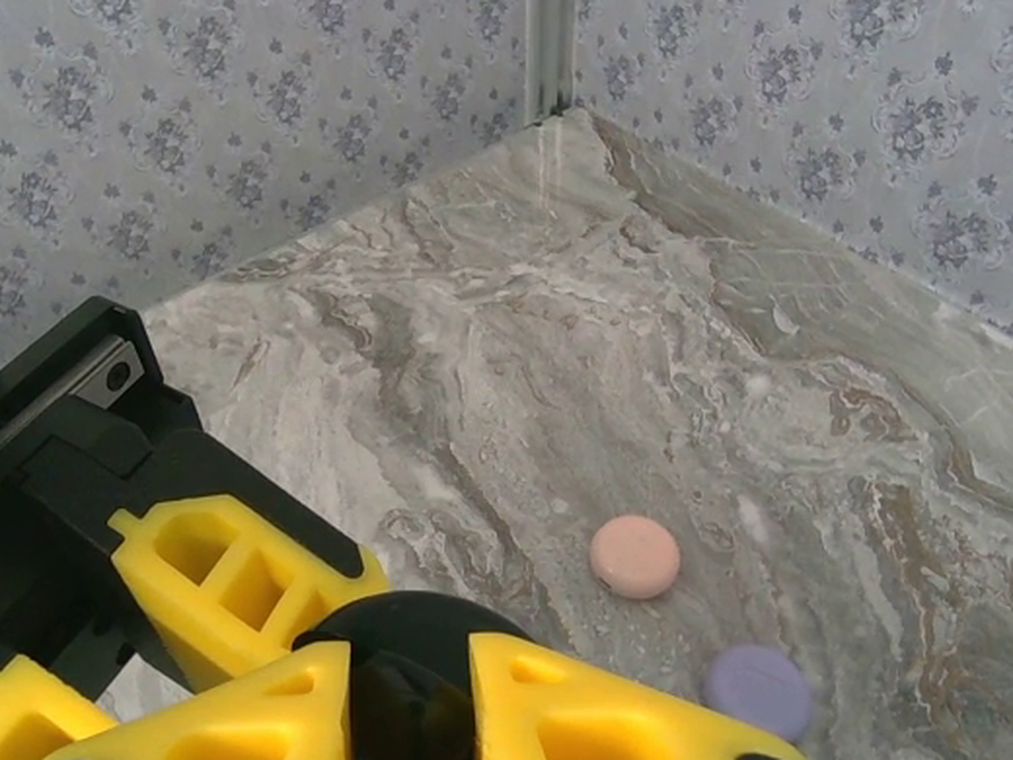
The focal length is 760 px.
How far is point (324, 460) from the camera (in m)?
0.523
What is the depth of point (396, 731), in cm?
9.0
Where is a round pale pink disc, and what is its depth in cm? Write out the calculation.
Position in the image: (632, 548)
Endpoints: (591, 558), (678, 558)
Size in the image = 678 - 591 = 87 px
Real size ~ 4.8 cm
Distance = focal length * real size / size in the image = 760 * 4.8 / 87 = 41.9 cm
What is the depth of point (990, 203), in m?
0.523
